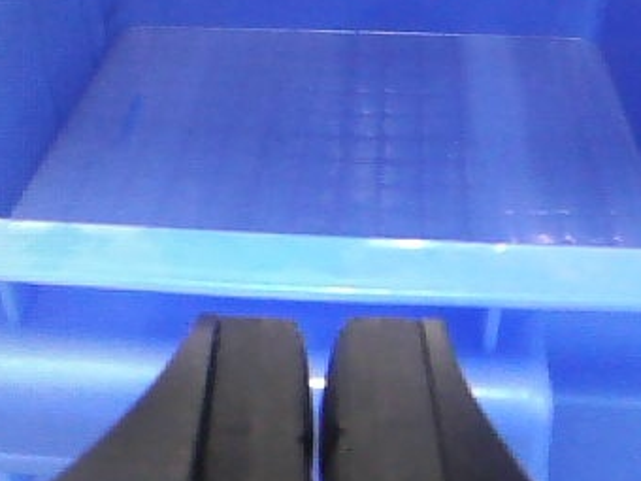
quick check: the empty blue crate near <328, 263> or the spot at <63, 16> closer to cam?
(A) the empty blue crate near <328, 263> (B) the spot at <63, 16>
A
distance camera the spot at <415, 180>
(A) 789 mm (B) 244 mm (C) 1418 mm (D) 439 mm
D
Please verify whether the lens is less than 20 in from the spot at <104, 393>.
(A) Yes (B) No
A
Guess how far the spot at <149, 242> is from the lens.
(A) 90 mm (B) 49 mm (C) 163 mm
C
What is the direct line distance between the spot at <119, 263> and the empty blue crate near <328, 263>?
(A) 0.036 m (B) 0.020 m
A
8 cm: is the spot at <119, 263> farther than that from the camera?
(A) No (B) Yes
B
